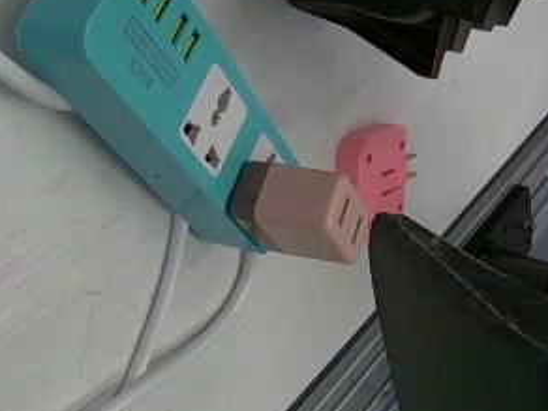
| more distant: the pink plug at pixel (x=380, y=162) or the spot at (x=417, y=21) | The pink plug at pixel (x=380, y=162) |
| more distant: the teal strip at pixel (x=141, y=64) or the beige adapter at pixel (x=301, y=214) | The beige adapter |
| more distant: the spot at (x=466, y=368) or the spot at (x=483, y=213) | The spot at (x=483, y=213) |
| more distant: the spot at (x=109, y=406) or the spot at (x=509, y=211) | The spot at (x=509, y=211) |
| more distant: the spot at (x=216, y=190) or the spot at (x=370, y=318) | The spot at (x=370, y=318) |
